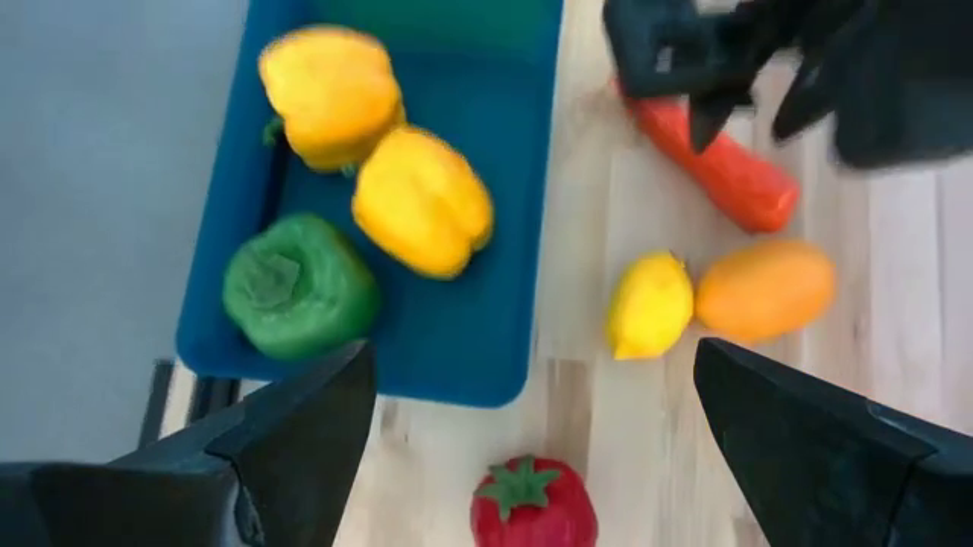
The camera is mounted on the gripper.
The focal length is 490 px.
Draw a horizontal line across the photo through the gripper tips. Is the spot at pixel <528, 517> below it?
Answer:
yes
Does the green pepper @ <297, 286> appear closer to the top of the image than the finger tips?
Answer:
yes
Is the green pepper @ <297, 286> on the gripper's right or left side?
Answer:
left
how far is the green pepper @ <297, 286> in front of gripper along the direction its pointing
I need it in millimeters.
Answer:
136
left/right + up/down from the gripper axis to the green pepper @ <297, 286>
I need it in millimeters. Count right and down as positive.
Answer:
[-109, 33]
